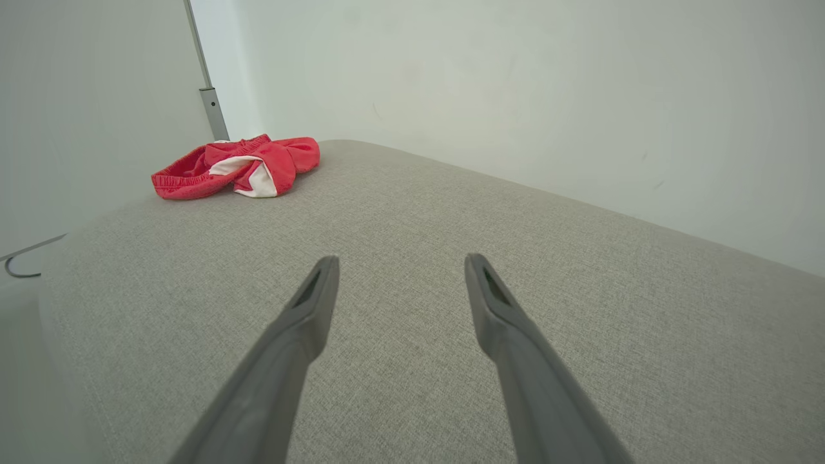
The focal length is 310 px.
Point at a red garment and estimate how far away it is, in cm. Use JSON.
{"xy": [259, 163], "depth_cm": 36.2}
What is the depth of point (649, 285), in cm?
23.9
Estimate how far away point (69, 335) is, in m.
0.238
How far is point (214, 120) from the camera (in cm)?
96.9
